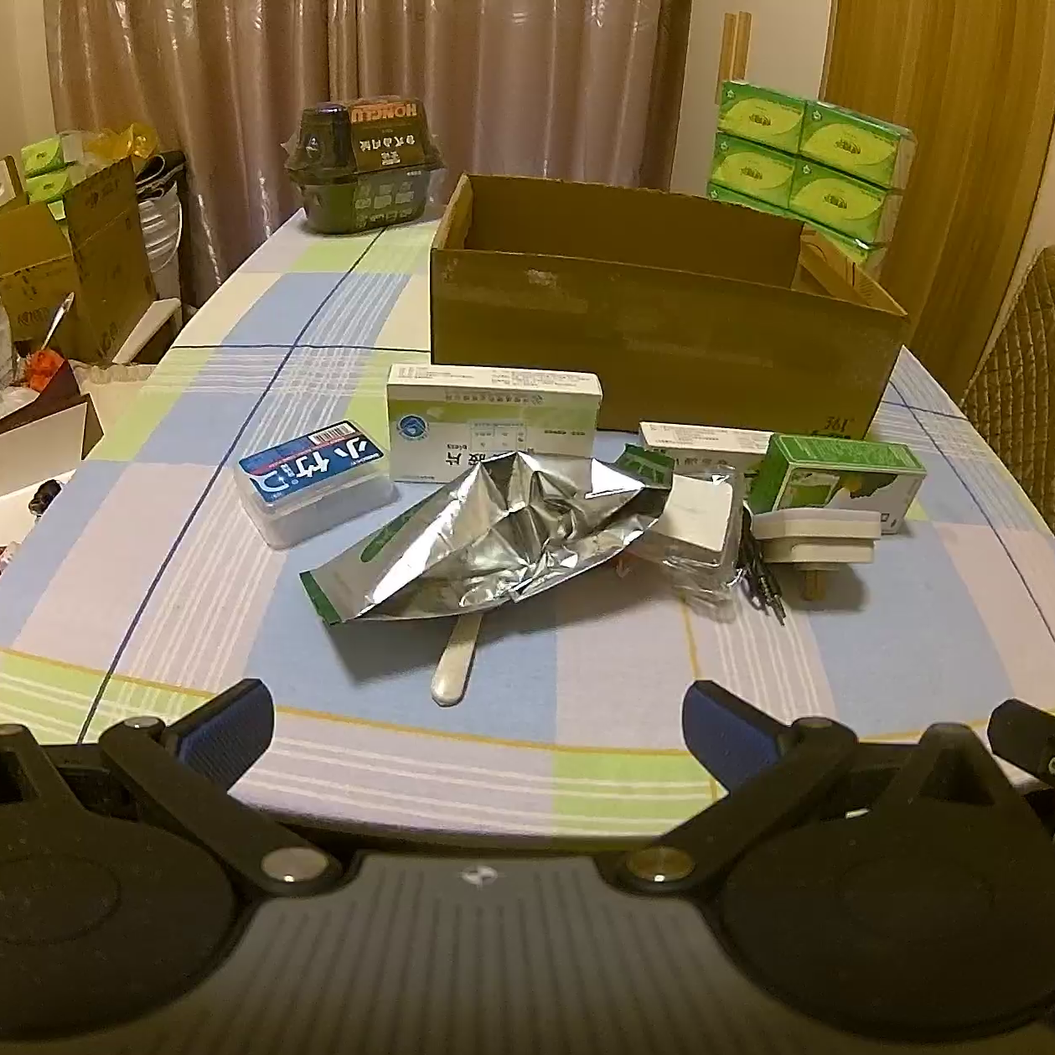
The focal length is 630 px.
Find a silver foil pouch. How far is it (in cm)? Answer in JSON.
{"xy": [521, 524], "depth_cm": 29.7}
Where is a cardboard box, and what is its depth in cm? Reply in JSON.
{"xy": [707, 312], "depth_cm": 38.4}
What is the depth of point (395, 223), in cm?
76.0
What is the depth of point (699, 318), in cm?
38.7
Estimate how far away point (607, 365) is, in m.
0.417
